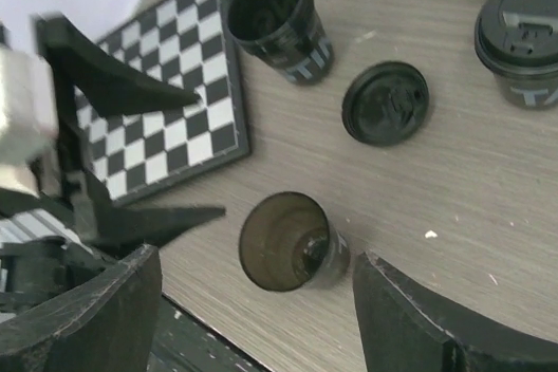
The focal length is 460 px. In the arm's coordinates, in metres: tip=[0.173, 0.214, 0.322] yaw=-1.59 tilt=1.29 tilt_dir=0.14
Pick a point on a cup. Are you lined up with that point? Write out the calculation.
Cup: at (294, 247)
Where the gripper would land if lowered straight down: (438, 337)
Gap right in the image ≈ -0.124 m
Gap up in the image ≈ 0.094 m
Image right, in the arm's axes = (cos(yaw), sin(yaw)) = (cos(-1.59), sin(-1.59)) = (-0.019, -1.000)
Image up, in the arm's axes = (-sin(yaw), cos(yaw)) = (1.000, -0.019)
Move = gap right × image right + gap up × image up = -0.124 × (-0.019, -1.000) + 0.094 × (1.000, -0.019) = (0.096, 0.122) m
New position = tip + move = (0.173, 0.214) + (0.096, 0.122) = (0.269, 0.336) m
Length of the move = √(0.096² + 0.122²) = 0.155 m
Lined up (within 0.02 m)? 0.155 ≥ 0.02, so no
